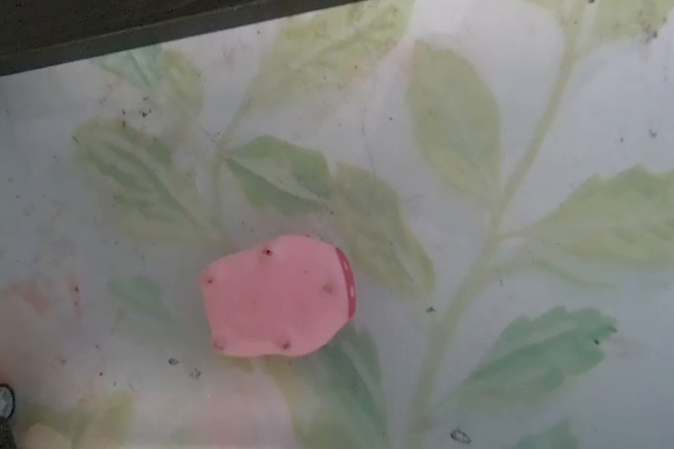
Along its longest axis, the pink pig at pixel (280, 291) measures 0.042 m.
The pink pig at pixel (280, 291) has a depth from the camera of 0.134 m.
